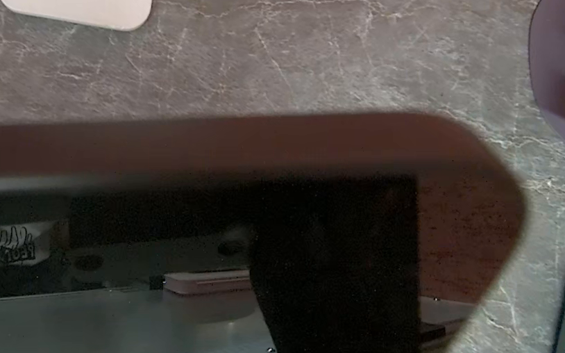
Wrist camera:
From the lens, the point at (251,3) is about 21.2 cm away.
A straight line from the point at (211,14) to the point at (352,77) would be 7.0 cm long.
When the point at (211,14) and the point at (530,349) are compared by distance to the camera, the closer is the point at (211,14).
The photo places the point at (92,97) at a depth of 18.5 cm.
From the viewpoint of this photo, the point at (195,35) is 20.2 cm away.
